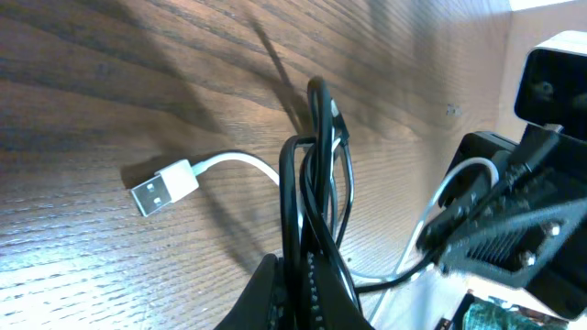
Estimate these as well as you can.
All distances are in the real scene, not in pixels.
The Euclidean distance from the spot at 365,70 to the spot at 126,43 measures 181 millimetres.
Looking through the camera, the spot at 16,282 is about 93 millimetres away.
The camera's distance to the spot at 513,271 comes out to 153 millimetres.
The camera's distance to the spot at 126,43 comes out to 107 millimetres.
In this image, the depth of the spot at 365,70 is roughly 241 millimetres.
